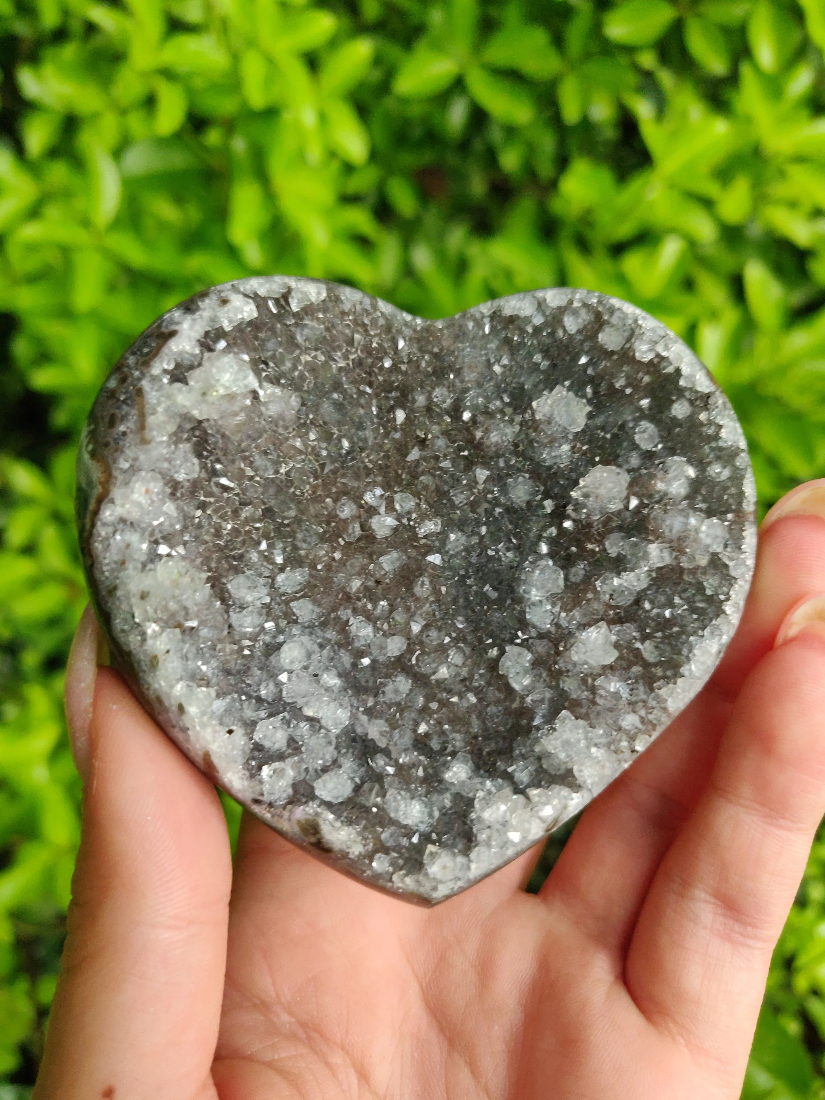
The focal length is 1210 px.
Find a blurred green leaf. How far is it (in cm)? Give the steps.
Pixel: (523, 51)
Endpoints: (487, 42), (561, 60)
Apparent span = sqrt((561 - 487)^2 + (60 - 42)^2) = 76 px
Actual span ≈ 1.9 cm
Distance = focal length * actual span / apparent span = 1210 * 1.9 / 76 = 30.2 cm
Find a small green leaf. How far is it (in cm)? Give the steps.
Pixel: (102, 186)
Endpoints: (99, 145), (105, 228)
Apparent span = sqrt((105 - 99)^2 + (228 - 145)^2) = 83 px
Actual span ≈ 2.1 cm
Distance = focal length * actual span / apparent span = 1210 * 2.1 / 83 = 30.6 cm
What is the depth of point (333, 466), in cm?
27.8
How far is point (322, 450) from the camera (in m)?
0.278
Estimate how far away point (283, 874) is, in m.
0.315
